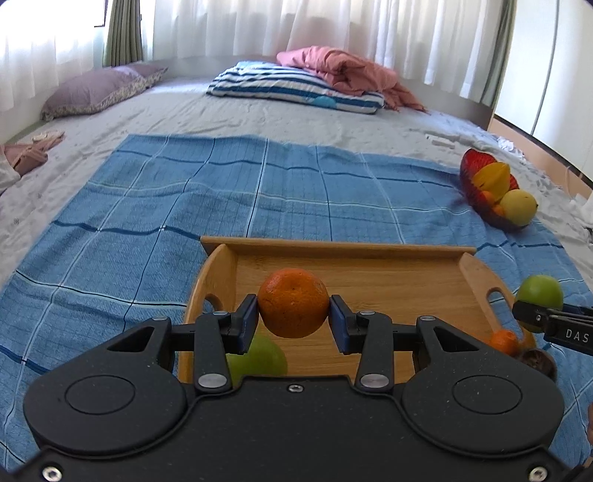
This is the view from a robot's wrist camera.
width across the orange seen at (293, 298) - 0.04 m
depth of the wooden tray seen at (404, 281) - 0.31 m
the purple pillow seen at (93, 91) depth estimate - 0.78 m
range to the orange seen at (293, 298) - 0.13 m
